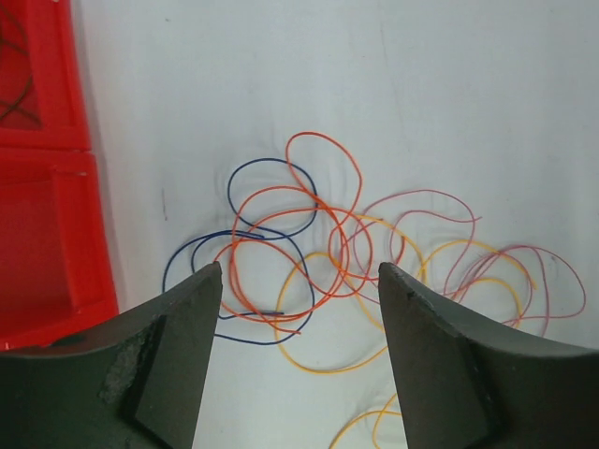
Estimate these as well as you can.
Compute the depth of point column 115, row 92 in camera coordinates.
284 mm
Tell me the distance between point column 226, row 264 and point column 115, row 92.
161 mm
Compute the norm of the vector from point column 545, row 227 to point column 250, row 316.
269 mm
From the camera, how far is point column 425, row 137?
309 mm
Estimate the camera's range to point column 226, row 264.
295 mm
Point column 425, row 137 from point column 510, row 88, distance?
89 mm
Give the depth of point column 250, row 316 relative to the camera.
298 mm
What distance is point column 545, row 227 from the camera at?
321 mm
